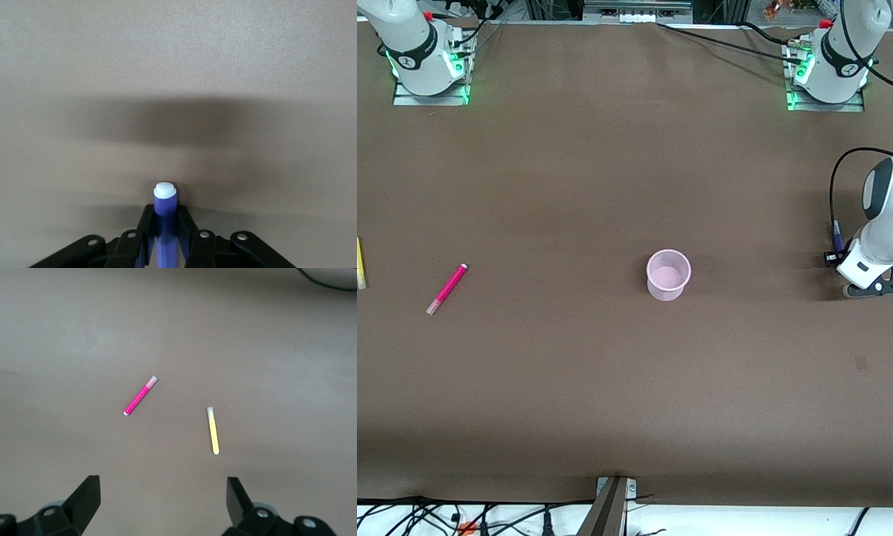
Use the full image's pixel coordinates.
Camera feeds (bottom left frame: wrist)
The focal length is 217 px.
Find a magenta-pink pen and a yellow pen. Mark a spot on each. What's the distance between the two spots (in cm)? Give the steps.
Magenta-pink pen: at (139, 396), depth ≈ 58.7 cm
Yellow pen: at (212, 430), depth ≈ 59.8 cm
Gap in the image plane ≈ 22.1 cm
Depth gap = 59.8 − 58.7 = 1.1 cm
Distance = √(gap in the image plane² + depth gap²) = √(22.1² + 1.1²) = 22.1 cm
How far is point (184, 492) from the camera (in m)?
0.62
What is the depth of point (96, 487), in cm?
14.5
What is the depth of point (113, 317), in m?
0.58
